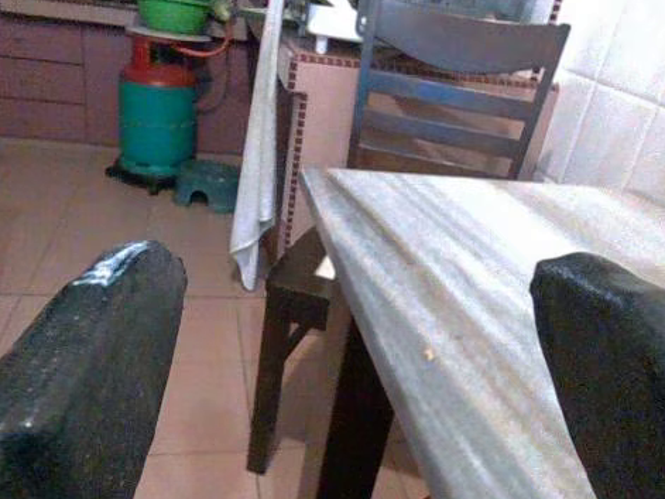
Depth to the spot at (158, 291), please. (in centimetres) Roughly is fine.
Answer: 9 cm
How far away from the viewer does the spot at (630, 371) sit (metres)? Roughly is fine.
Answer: 0.07 m
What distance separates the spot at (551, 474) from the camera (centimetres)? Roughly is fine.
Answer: 22 cm
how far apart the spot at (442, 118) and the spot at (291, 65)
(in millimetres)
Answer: 317 mm
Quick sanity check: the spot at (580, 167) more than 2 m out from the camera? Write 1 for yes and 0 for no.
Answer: 0
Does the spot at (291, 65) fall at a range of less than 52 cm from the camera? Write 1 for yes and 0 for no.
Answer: 0
